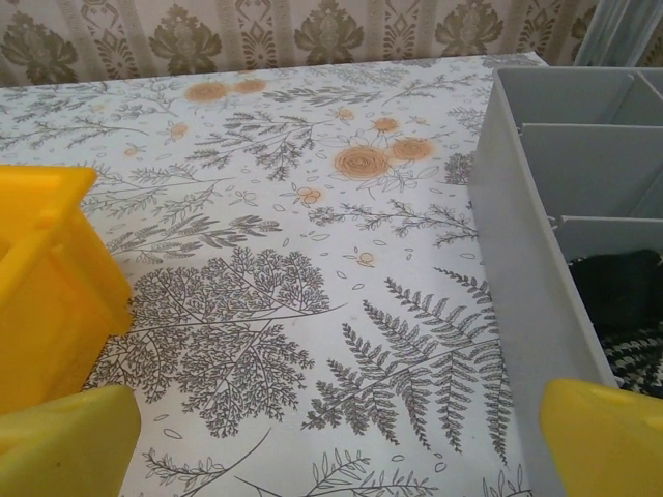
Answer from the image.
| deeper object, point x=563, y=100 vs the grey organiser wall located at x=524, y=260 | Point x=563, y=100. |
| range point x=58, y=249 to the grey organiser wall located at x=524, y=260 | 17.5 cm. |
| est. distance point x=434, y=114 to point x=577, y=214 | 16.5 cm. |
